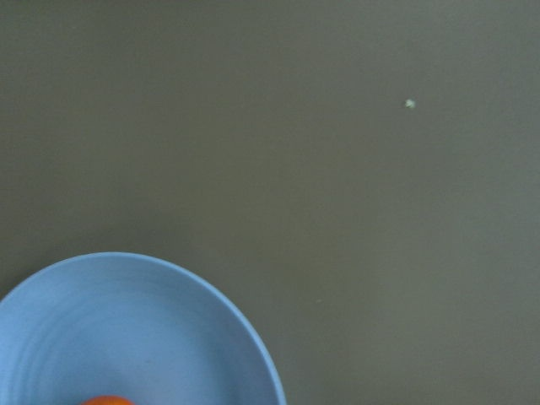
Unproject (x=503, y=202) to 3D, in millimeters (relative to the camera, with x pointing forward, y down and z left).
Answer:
(236, 1, -141)

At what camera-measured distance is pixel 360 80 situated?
251 mm

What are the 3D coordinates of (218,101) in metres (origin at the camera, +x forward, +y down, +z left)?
(0.265, -0.068, 0.036)

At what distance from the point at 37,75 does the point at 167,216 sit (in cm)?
14.5

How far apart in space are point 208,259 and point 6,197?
0.162 m

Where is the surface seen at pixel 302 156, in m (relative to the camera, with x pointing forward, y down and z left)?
(0.256, -0.029, -0.021)

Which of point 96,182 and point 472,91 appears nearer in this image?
point 472,91

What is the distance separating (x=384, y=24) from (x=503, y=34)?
0.235 feet

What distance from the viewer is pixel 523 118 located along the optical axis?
0.235m

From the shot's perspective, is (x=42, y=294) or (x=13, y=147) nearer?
(x=42, y=294)

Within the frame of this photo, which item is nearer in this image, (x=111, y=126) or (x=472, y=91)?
(x=472, y=91)

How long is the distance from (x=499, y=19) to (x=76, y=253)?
319 mm

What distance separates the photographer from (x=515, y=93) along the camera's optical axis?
0.775ft

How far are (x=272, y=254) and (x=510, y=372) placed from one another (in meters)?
0.161

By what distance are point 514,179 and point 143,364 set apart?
26.8cm

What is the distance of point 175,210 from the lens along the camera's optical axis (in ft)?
0.880

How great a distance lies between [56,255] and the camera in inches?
11.08

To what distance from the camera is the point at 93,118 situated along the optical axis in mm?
279

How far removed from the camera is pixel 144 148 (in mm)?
272

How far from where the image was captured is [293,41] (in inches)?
10.14

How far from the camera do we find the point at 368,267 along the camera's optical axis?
248mm
